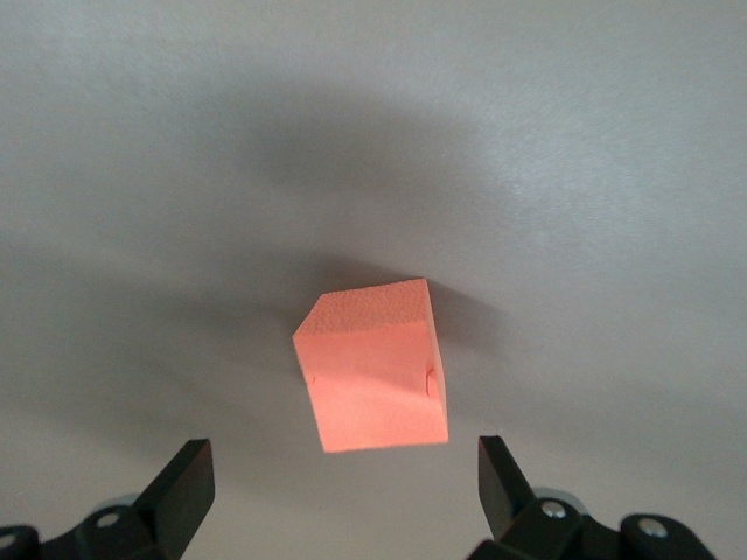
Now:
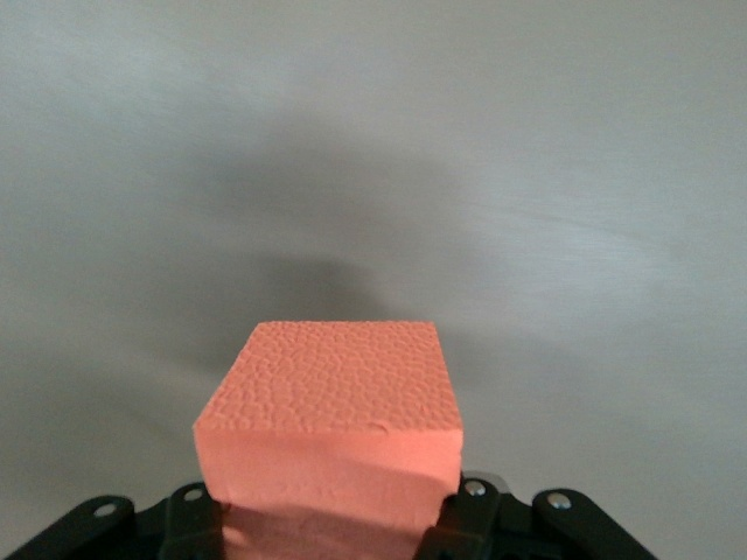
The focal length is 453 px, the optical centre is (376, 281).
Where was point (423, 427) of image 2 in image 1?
moved
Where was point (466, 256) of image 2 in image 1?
[182, 98]
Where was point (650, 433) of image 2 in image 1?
[382, 261]
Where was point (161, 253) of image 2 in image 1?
out of view
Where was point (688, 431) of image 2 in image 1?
[415, 255]
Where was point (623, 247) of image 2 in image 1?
[323, 71]
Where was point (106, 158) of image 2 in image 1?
out of view
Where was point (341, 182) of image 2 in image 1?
[57, 34]
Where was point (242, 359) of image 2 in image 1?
moved
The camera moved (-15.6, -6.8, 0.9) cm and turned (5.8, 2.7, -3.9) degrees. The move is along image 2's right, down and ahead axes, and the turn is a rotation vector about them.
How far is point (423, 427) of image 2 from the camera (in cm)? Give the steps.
Match in image 1: it moved, so can't triangulate
Depth ≈ 10.5 cm
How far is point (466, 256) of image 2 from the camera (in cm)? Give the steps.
Match in image 1: (182, 98)
Lens distortion: small
Without the rotation = (182, 98) rotated by (-5.8, -2.7, 3.9) degrees = (175, 133)
Shift in x = 175 - 466 = -291 px
Pixels from centre = 175 - 376 = -201 px
Depth = (focal length × move right - pixels from centre × move ahead) / shift = (453 × (-15.6) - (-201) × 0.9) / (-291) = (-7066.8 - (-180.9)) / (-291) = -6885.9 / (-291) = 23.7 cm
